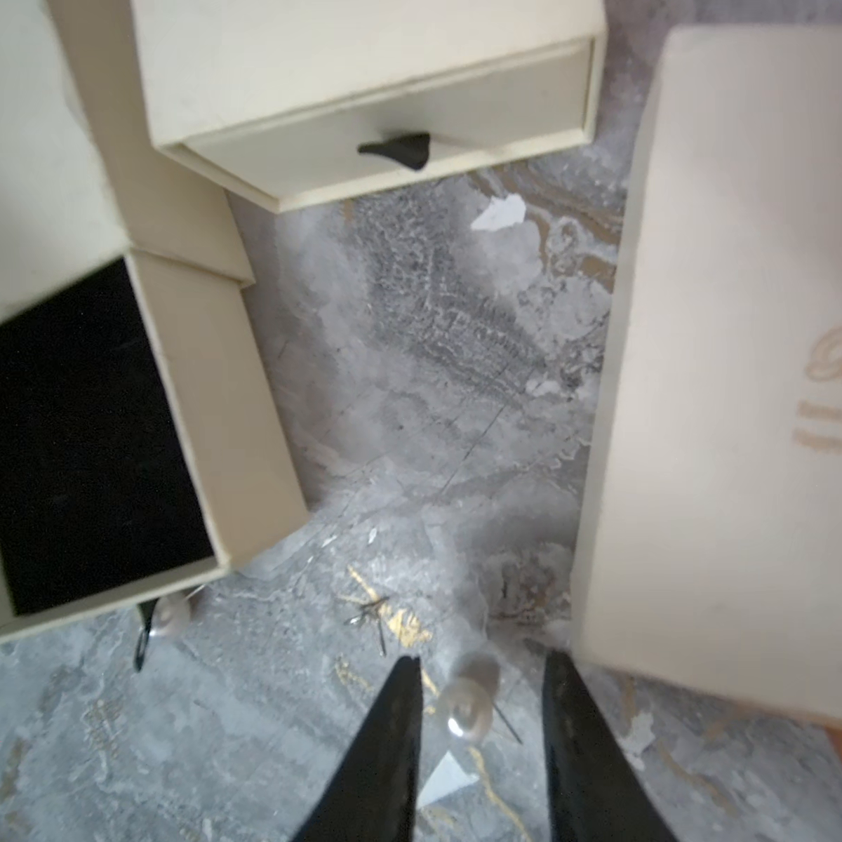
The end effector reaches the box located at <277, 85> with its fingertips after moving 36 mm left, 99 mm up and 31 mm forward.
